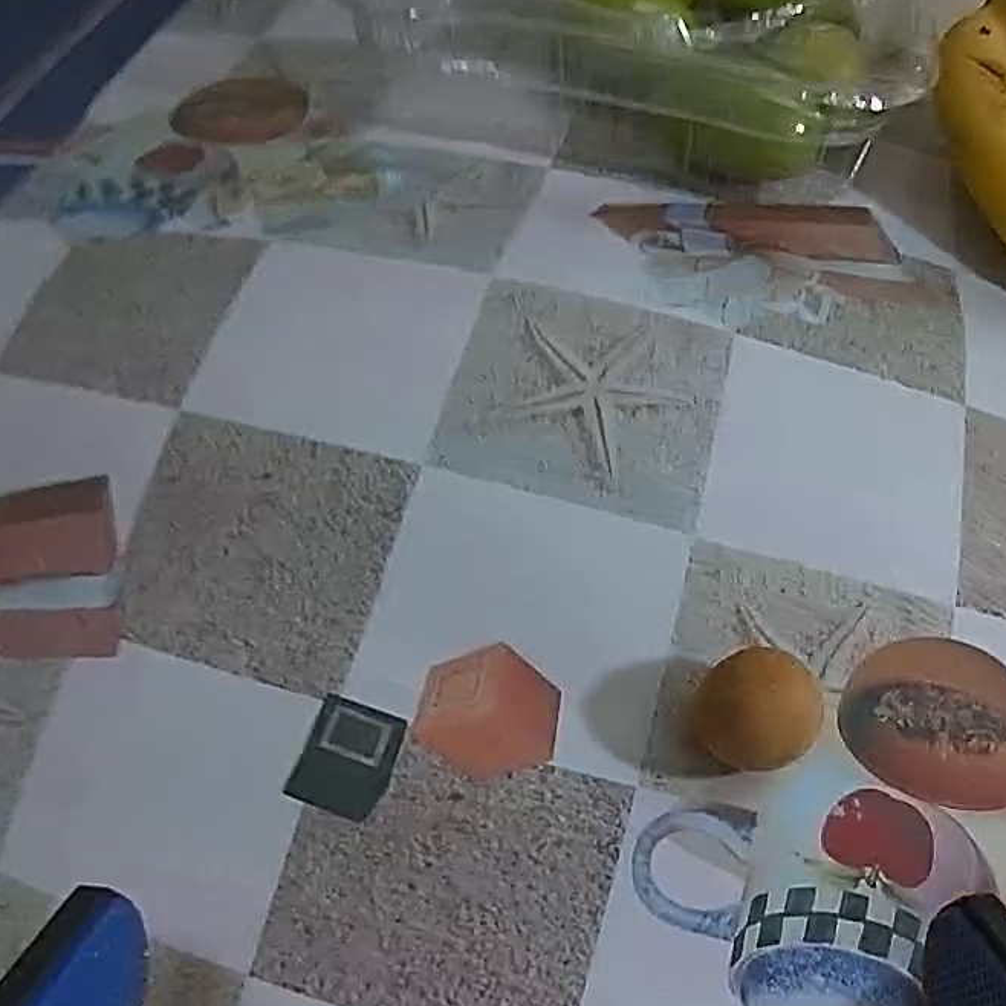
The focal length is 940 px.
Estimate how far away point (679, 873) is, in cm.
18.7
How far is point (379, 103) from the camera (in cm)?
28.7
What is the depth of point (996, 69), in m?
0.223
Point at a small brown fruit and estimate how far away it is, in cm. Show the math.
Location: (754, 708)
Edge pixels: (708, 758), (803, 663)
Span in the image = √((803 − 708)² + (758 − 663)²) = 134 px
Actual span ≈ 2.7 cm
Depth = focal length × actual span ÷ span in the image = 940 × 2.7 ÷ 134 = 18.9 cm
